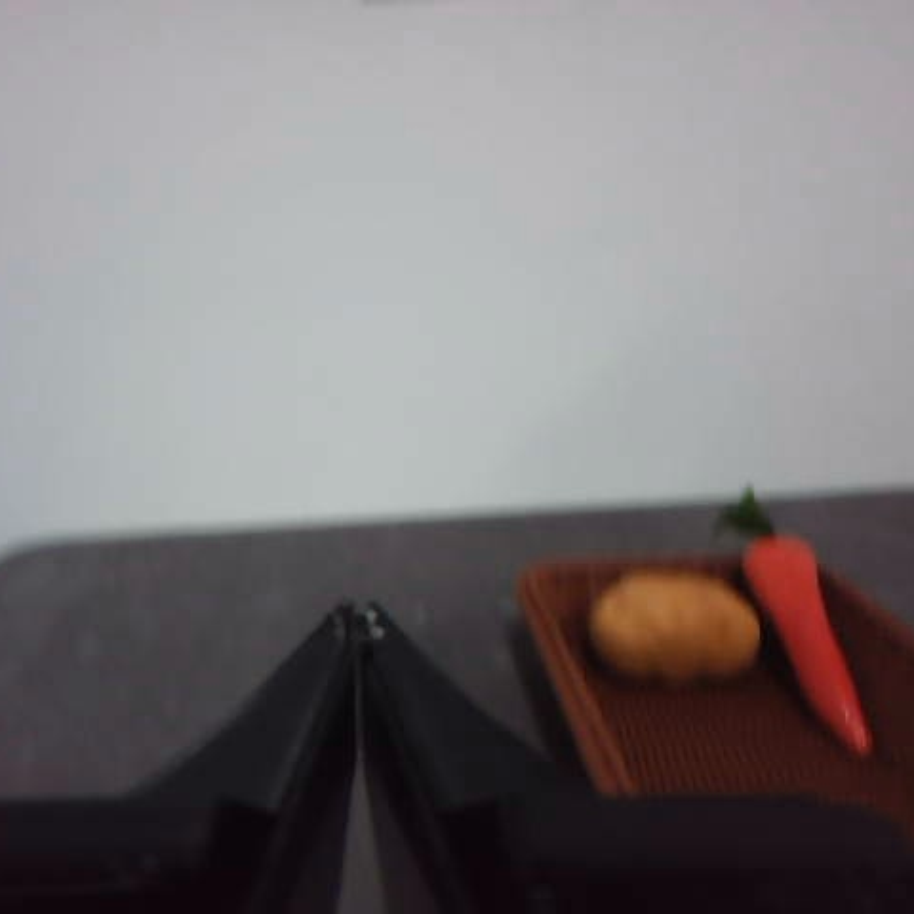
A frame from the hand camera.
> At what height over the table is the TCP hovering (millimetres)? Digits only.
237
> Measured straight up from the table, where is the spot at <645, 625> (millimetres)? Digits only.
58
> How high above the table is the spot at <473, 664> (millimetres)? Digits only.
0
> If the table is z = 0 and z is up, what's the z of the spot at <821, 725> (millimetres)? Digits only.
15
